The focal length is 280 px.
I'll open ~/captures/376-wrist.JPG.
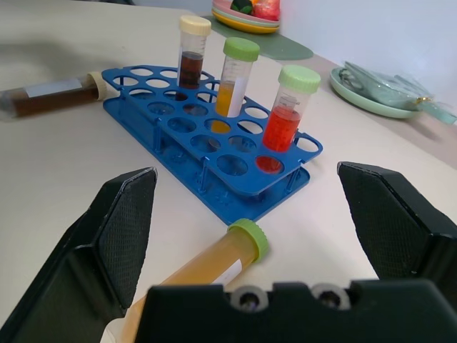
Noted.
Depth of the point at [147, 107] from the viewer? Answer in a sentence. The camera is 285 mm from the point at [147, 107].
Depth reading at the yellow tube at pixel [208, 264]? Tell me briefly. 193 mm from the camera.
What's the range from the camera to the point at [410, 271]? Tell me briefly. 66 mm from the camera.
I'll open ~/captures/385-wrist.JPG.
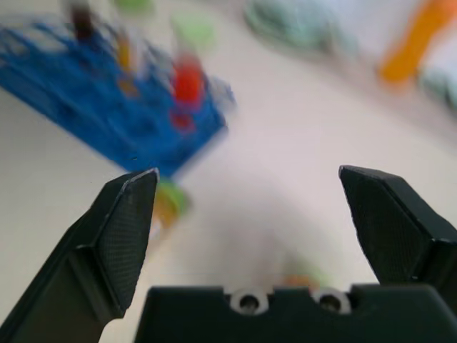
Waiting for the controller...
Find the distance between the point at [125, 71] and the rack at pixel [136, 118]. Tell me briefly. Somewhere around 71 mm.
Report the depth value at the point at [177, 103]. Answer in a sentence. It's roughly 288 mm from the lens.
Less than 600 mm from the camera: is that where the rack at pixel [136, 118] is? yes
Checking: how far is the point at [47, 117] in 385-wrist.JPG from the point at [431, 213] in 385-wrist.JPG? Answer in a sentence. They're about 327 mm apart.
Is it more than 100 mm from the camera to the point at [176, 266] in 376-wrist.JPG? yes
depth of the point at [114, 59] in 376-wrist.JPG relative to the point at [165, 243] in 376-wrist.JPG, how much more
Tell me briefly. Estimated 229 mm.
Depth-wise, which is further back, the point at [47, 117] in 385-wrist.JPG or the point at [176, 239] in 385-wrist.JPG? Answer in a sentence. The point at [47, 117] in 385-wrist.JPG lies farther out.
